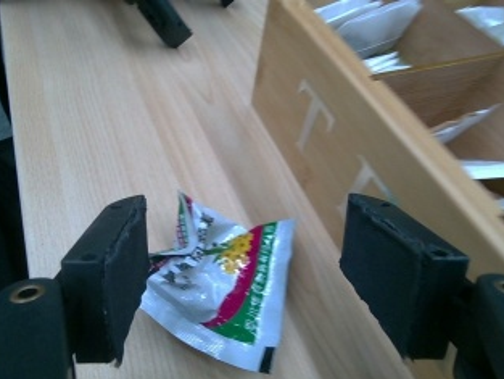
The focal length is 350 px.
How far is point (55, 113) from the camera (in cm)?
22.6
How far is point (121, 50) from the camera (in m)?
0.269
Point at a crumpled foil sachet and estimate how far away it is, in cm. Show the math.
Pixel: (223, 279)
Edge pixels: (202, 350), (233, 224)
Apparent span = sqrt((233 - 202)^2 + (350 - 224)^2) = 130 px
Real span ≈ 6.1 cm
Depth = focal length * real span / apparent span = 350 * 6.1 / 130 = 16.4 cm
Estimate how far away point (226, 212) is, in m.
0.188
